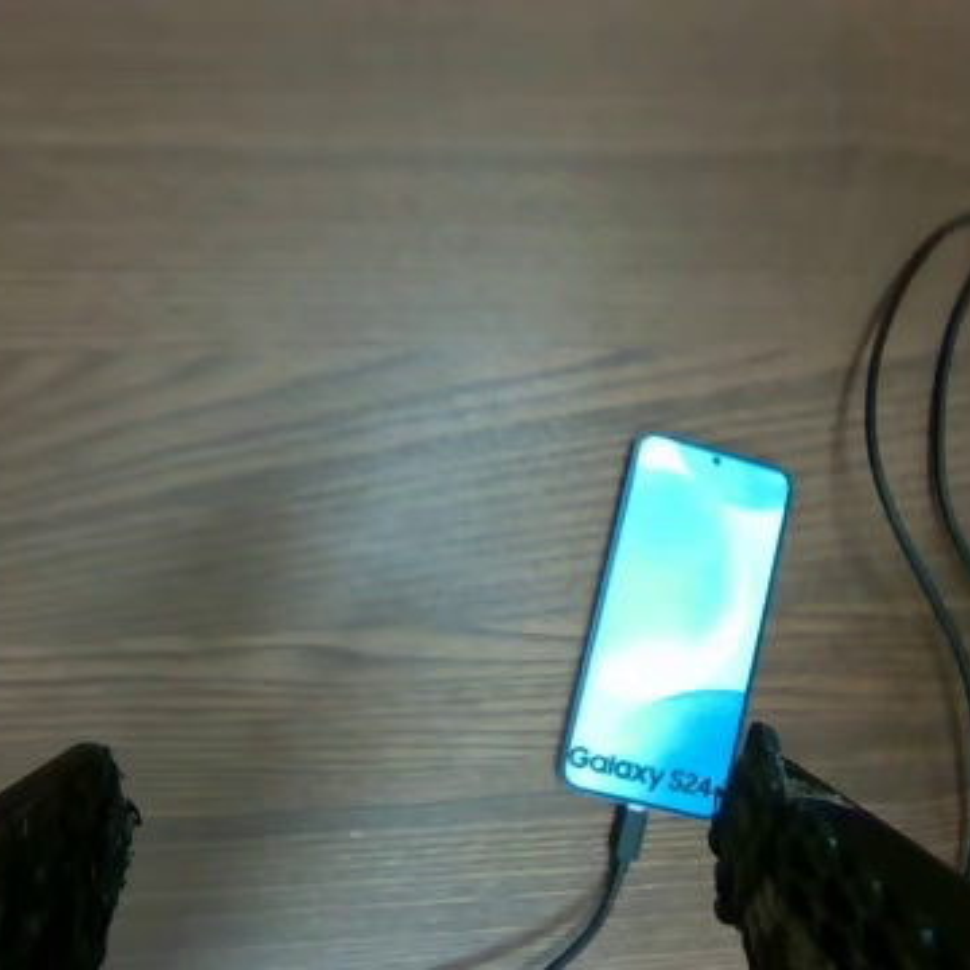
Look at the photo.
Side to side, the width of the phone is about 0.07 m.
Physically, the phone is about 0.16 m in length.
